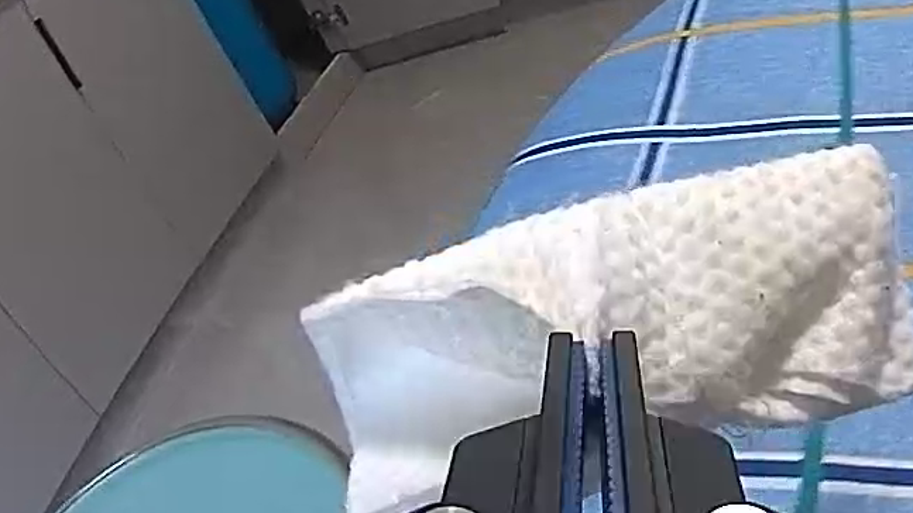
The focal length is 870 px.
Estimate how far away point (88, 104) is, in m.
1.371
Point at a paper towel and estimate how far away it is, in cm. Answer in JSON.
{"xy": [727, 292], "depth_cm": 13.5}
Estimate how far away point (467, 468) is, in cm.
9.4
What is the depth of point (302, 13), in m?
2.170
